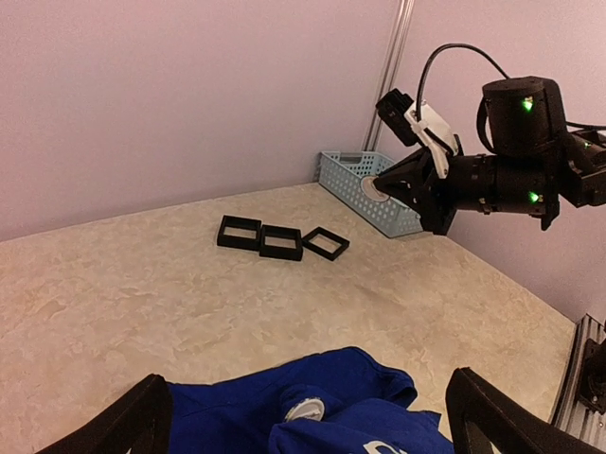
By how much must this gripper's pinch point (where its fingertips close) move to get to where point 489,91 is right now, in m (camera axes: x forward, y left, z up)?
(0.141, -0.157, 0.165)

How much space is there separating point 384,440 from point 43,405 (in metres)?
0.323

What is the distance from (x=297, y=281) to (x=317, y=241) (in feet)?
0.417

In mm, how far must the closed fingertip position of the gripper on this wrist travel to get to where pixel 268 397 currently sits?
245

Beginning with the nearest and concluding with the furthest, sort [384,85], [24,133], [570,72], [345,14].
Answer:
[24,133]
[570,72]
[345,14]
[384,85]

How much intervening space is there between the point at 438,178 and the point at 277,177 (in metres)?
0.516

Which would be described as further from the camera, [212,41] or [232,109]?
[232,109]

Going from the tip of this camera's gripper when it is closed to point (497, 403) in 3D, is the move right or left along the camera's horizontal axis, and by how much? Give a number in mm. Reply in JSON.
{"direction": "right", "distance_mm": 52}

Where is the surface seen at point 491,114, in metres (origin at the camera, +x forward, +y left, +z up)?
(0.242, -0.163, 0.094)

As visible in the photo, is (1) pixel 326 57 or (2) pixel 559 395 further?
(1) pixel 326 57

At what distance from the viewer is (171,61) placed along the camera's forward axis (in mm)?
484

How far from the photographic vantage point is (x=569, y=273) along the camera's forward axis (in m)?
0.569

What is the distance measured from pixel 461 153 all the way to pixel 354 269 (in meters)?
0.286

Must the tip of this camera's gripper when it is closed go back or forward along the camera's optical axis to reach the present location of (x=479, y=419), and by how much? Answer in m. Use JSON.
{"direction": "back", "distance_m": 0.019}

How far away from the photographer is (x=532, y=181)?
0.235 meters

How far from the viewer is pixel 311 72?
681 millimetres

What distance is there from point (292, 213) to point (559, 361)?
1.934 ft

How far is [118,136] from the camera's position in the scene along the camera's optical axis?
490 mm

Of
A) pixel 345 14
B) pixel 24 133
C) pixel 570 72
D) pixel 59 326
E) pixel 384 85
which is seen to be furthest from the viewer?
pixel 384 85

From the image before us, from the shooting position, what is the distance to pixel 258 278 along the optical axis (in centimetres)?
48.3

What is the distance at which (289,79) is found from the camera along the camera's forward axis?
2.150 ft

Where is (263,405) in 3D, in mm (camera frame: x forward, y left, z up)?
(295, 38, -180)

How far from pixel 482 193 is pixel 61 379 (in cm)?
46.3

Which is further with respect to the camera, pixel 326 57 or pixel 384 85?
pixel 384 85

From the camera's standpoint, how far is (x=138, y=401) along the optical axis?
76 mm

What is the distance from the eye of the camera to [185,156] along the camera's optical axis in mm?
596

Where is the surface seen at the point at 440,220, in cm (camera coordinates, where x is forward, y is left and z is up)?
(31.0, -13.8, 0.3)
